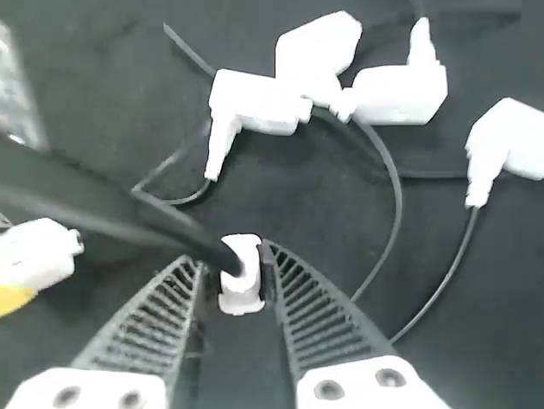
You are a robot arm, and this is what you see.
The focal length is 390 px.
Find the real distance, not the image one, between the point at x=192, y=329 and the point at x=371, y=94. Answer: 175 millimetres
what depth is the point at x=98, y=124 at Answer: 241 millimetres
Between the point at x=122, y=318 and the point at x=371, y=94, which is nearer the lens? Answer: The point at x=122, y=318
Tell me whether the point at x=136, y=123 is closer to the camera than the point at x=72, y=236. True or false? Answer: False
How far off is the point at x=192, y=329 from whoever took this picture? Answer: 94 millimetres
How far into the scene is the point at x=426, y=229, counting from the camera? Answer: 221 millimetres
